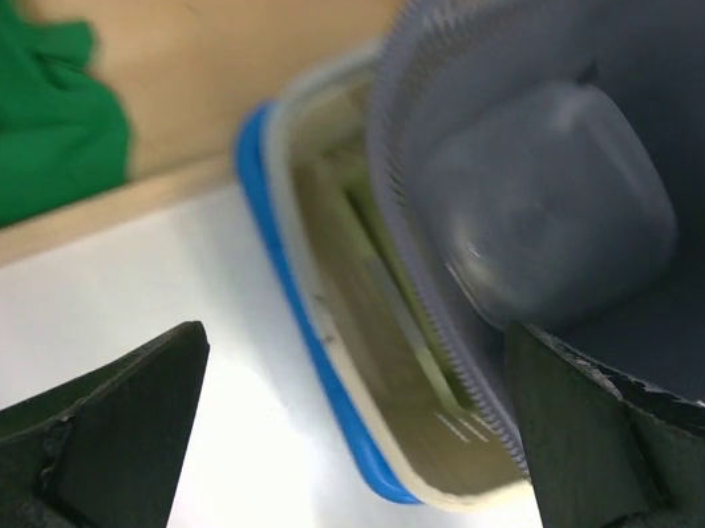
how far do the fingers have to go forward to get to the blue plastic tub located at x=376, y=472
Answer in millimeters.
34
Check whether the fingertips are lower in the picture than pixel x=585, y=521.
no
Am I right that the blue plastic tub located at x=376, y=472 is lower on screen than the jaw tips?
yes
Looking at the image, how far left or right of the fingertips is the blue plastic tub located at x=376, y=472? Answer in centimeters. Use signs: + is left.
-1.4
